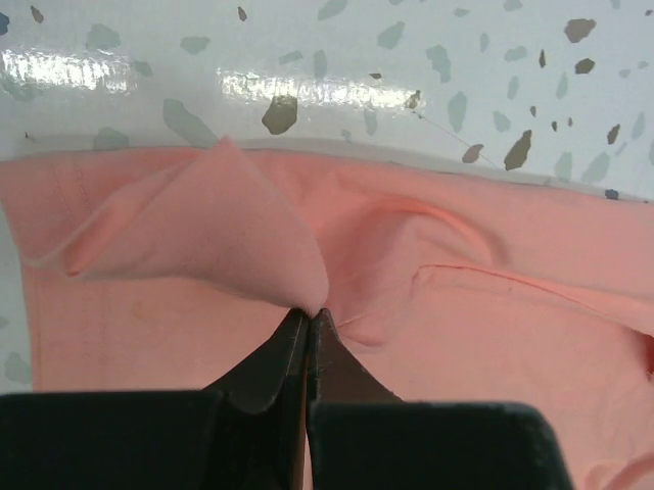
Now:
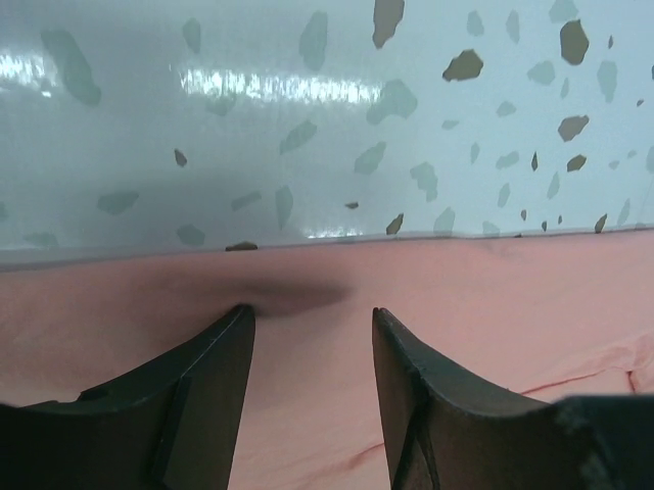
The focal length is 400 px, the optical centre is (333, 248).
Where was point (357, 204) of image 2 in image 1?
[380, 75]
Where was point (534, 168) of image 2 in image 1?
[542, 66]
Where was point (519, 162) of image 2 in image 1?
[527, 57]
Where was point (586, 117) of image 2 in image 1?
[592, 21]
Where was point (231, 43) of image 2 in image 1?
out of view
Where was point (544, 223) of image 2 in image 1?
[554, 122]
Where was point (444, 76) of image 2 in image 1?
out of view
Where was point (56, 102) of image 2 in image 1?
out of view
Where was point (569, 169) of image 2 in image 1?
[578, 72]
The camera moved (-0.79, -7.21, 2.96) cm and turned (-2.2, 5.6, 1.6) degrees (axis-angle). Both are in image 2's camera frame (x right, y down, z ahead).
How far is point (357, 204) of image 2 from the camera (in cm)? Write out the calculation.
In image 1: (380, 75)
Lens distortion: small
With the camera's turn undone = (380, 75) rotated by (2.2, -5.6, -1.6) degrees = (336, 57)
Shift in y = 57 - 204 = -147 px
Pixels from centre = 57 - 248 = -191 px
Depth = (focal length · move down - pixels from centre · move ahead) / shift = (400 · (-7.21) - (-191) · 2.96) / (-147) = (-2884 - (-565.36)) / (-147) = -2318.64 / (-147) = 15.8 cm
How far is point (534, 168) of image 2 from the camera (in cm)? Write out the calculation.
In image 1: (542, 66)
Lens distortion: small
With the camera's turn undone = (542, 66) rotated by (2.2, -5.6, -1.6) degrees = (493, 51)
Shift in y = 51 - 168 = -117 px
Pixels from centre = 51 - 248 = -197 px
Depth = (focal length · move down - pixels from centre · move ahead) / shift = (400 · (-7.21) - (-197) · 2.96) / (-117) = (-2884 - (-583.12)) / (-117) = -2300.88 / (-117) = 19.7 cm
